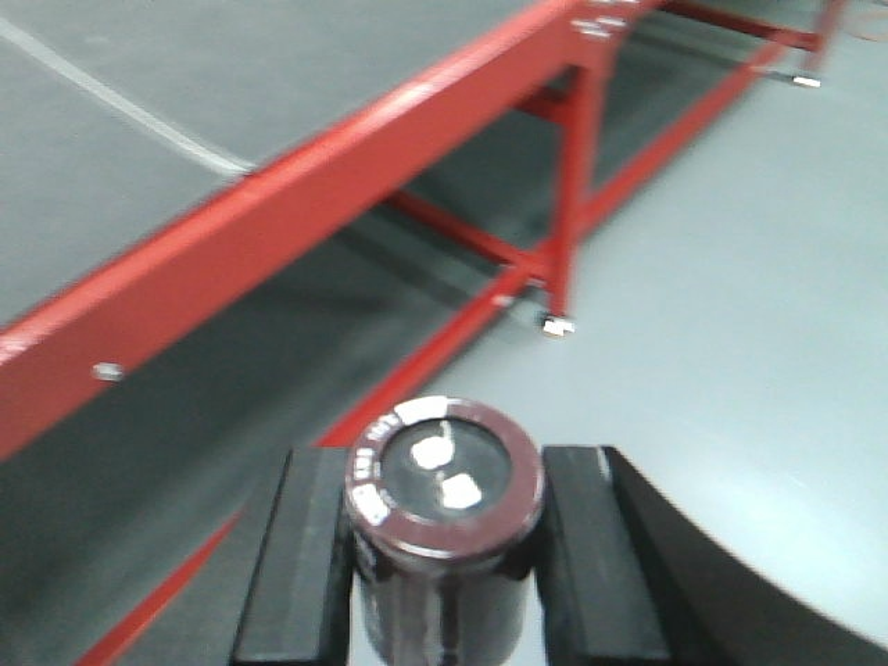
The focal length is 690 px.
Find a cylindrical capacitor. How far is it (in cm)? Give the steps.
Pixel: (446, 472)
Edge pixels: (355, 531), (530, 531)
Size in the image = 530 − 355 = 175 px
True size ≈ 2.6 cm
Depth = focal length × true size ÷ size in the image = 690 × 2.6 ÷ 175 = 10.3 cm
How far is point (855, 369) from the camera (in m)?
1.405
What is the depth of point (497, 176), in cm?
190.1
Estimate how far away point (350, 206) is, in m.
0.801
